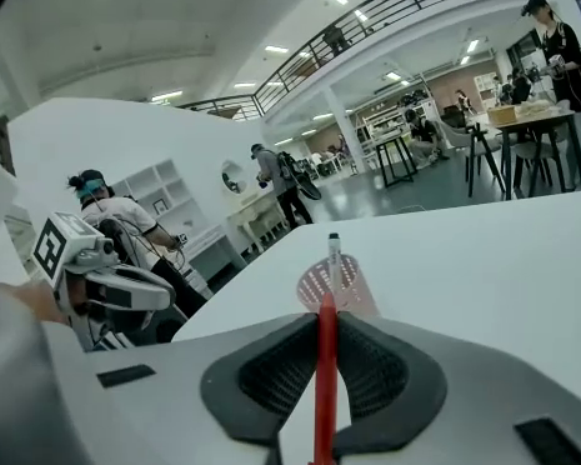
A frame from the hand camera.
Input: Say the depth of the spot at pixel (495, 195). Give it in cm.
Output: 111.3 centimetres
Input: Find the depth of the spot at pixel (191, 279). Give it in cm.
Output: 213.1 centimetres
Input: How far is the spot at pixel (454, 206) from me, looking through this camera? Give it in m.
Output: 1.390 metres
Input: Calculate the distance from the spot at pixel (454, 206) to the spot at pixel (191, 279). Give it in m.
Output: 2.916 metres
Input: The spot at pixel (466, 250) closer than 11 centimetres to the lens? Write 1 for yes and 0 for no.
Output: 0
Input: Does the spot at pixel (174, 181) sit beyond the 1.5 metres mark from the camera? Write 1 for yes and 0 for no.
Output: 1
